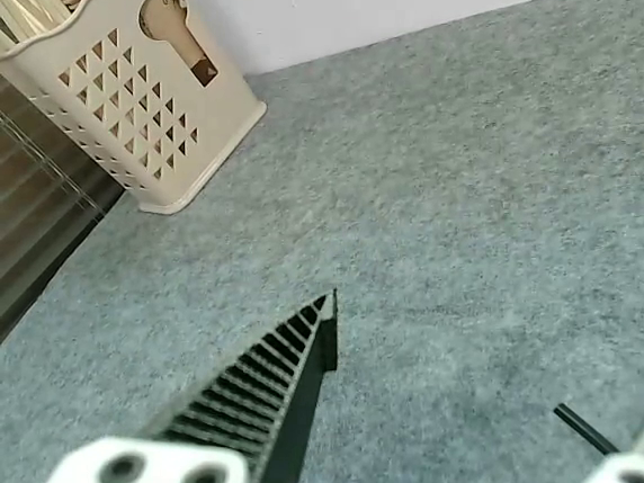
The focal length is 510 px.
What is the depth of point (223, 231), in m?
0.360
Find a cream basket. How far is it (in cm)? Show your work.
Position in the image: (136, 91)
Edge pixels: (77, 143), (216, 43)
Size in the image = √((216 - 77)² + (143 - 43)²) = 171 px
Actual size ≈ 13.6 cm
Distance from the camera = focal length · actual size / size in the image = 510 · 13.6 / 171 = 40.6 cm
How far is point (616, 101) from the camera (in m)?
0.275
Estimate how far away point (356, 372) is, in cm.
22.9
